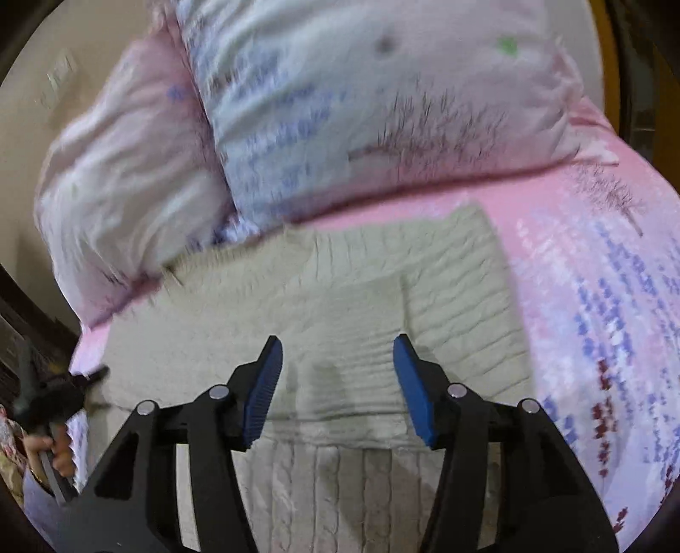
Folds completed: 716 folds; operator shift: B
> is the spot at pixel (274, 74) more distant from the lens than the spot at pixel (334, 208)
No.
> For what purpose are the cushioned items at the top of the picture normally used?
Supporting the head during sleep
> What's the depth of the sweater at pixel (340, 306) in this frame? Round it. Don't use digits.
Seventeen centimetres.
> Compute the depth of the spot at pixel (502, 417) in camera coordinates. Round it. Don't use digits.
Six centimetres.
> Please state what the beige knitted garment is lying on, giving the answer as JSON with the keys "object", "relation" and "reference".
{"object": "beige knitted garment", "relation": "on", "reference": "bed with a floral sheet"}
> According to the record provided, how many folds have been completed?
716 folds
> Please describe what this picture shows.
A folded beige knitted garment lies on a bed with a pink and white floral sheet and matching pillows, with a black gripper with blue pads in the foreground and a person's hand holding a black device at the left.
